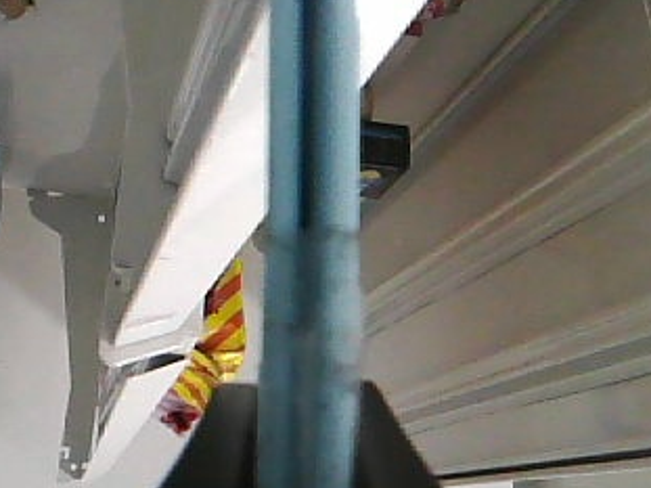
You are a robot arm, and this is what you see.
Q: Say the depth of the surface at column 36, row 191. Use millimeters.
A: 1341 mm.
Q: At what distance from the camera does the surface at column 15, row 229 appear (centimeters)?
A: 149.1 cm.
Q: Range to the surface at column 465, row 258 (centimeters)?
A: 89.0 cm.
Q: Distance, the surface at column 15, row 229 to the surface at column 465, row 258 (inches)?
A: 32.7 in.
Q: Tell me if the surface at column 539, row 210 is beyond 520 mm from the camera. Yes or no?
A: Yes.
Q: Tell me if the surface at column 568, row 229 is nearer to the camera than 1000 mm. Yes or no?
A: Yes.
